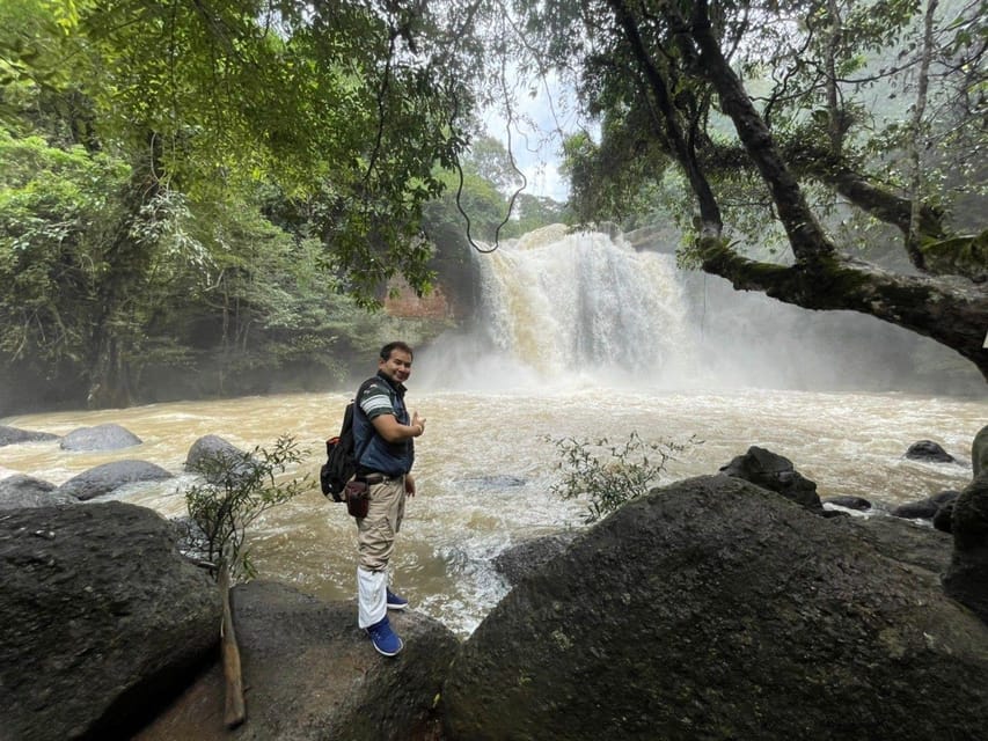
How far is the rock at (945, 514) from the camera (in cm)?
388.4
